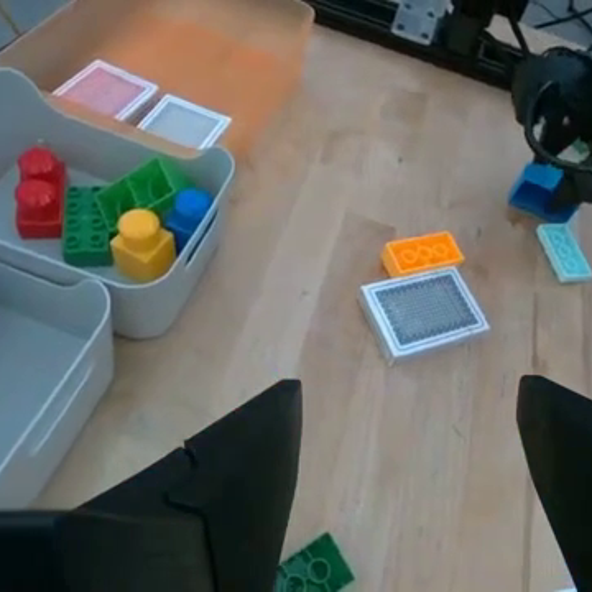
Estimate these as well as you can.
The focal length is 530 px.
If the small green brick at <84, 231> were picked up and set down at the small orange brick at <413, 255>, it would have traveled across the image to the right.
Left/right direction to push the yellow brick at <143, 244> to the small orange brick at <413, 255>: right.
